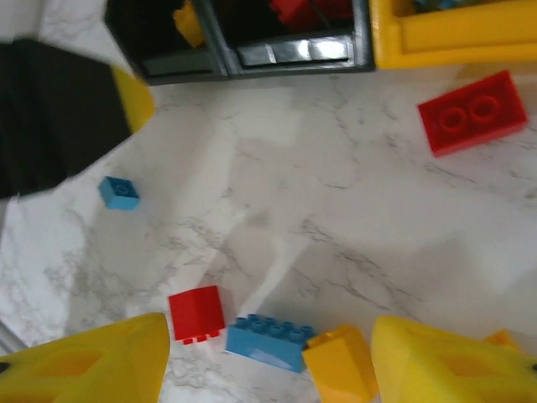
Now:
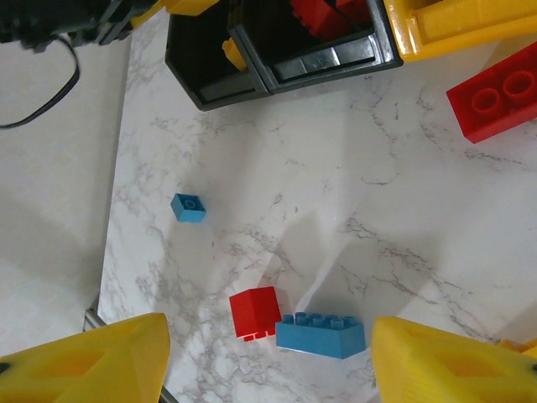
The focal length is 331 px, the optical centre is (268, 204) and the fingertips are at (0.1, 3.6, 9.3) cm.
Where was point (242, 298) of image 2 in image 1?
[183, 298]
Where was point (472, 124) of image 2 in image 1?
[439, 140]
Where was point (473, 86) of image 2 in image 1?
[442, 104]
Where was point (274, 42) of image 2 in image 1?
[238, 22]
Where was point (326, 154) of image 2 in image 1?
[284, 150]
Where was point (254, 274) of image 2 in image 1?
[195, 271]
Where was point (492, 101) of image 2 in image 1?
[458, 121]
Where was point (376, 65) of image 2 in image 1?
[348, 67]
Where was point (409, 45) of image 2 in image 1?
[386, 52]
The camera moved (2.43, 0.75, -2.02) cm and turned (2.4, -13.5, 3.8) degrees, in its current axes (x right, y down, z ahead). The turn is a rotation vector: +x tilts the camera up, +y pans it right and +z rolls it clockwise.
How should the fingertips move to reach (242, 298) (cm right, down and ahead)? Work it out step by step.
In image 1: (183, 298)
Lens distortion: small
Without the rotation = (183, 298) rotated by (-2.4, 13.5, -3.8) degrees = (269, 313)
Disparity in x = 269 − 242 = 27 px
Pixels from centre = 269 − 268 = 1 px
Depth = (focal length × move right − pixels from centre × move ahead) ÷ disparity = (331 × 2.43 − 1 × (-2.02)) ÷ 27 = (804.33 − (-2.02)) ÷ 27 = 806.35 ÷ 27 = 29.9 cm
Right of the camera = (x − centre x) × depth ÷ focal length = (242 − 268) × 29.9 ÷ 331 = -2.3 cm
Down from the camera = (y − centre y) × depth ÷ focal length = (298 − 204) × 29.9 ÷ 331 = 8.5 cm
From the fingertips = (right, down, depth) − fingertips = (-2.3, 8.5, 29.9) − (0.1, 3.6, 9.3) = (-2.4, 4.9, 20.6) cm
Would the fingertips close on that exact spot? no
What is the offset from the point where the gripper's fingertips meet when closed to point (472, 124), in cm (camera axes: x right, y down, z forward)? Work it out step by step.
In image 1: (439, 140)
Lens distortion: small
Without the rotation = (439, 140) rotated by (-2.4, 13.5, -3.8) degrees = (546, 129)
Disparity in x = 546 − 472 = 74 px
Pixels from centre = 546 − 268 = 278 px
Depth = (focal length × move right − pixels from centre × move ahead) ÷ disparity = (331 × 2.43 − 278 × (-2.02)) ÷ 74 = (804.33 − (-561.56)) ÷ 74 = 1365.89 ÷ 74 = 18.5 cm
Right of the camera ≈ 11.6 cm
Down from the camera ≈ -4.5 cm
From the fingertips = (right, down, depth) − fingertips = (11.6, -4.5, 18.5) − (0.1, 3.6, 9.3) = (11.5, -8.1, 9.2) cm
Would the fingertips close on that exact spot? no
